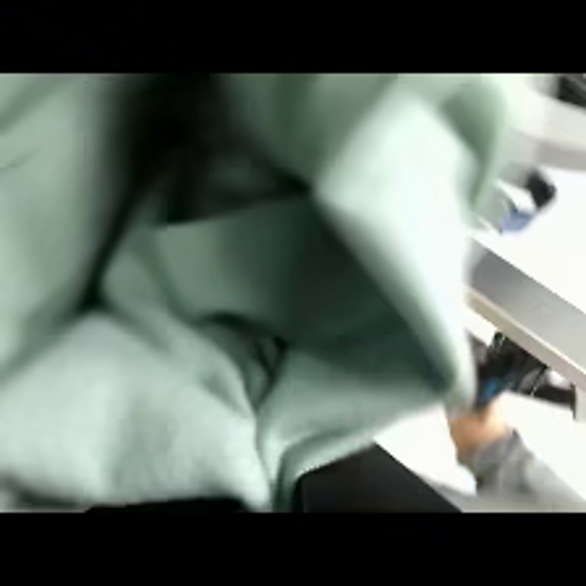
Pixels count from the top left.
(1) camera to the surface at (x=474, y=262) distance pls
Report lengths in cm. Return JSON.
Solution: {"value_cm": 34.8}
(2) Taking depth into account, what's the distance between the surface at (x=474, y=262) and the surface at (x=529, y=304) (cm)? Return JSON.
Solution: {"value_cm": 3.7}
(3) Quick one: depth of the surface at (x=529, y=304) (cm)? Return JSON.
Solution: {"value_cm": 34.1}
